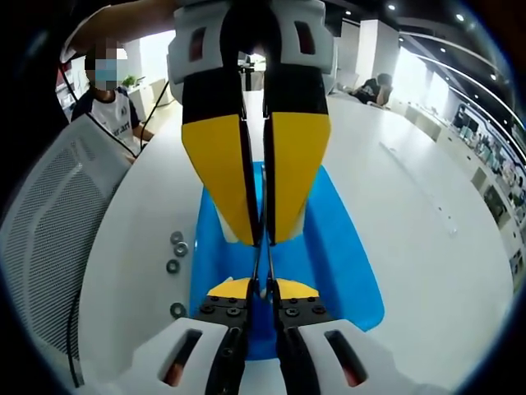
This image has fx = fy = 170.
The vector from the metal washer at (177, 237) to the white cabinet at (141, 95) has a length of 129.1 in.
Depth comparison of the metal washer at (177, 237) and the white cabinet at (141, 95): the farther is the white cabinet.
